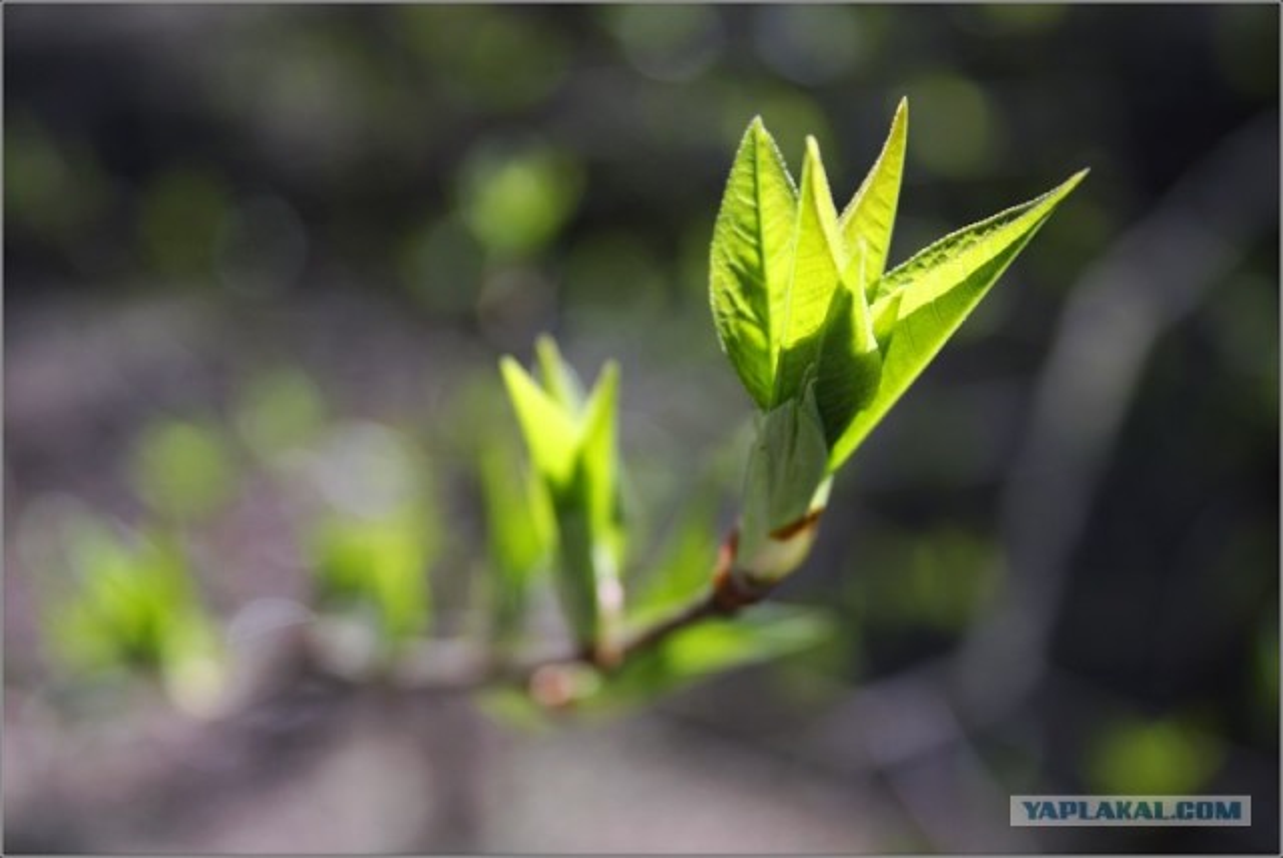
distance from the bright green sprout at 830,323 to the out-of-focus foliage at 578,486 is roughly 0.046 metres
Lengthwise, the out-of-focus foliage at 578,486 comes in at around 0.032 metres.
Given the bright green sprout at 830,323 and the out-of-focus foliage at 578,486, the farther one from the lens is the out-of-focus foliage.
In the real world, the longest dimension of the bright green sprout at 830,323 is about 0.039 metres.
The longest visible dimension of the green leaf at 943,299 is 0.029 metres.
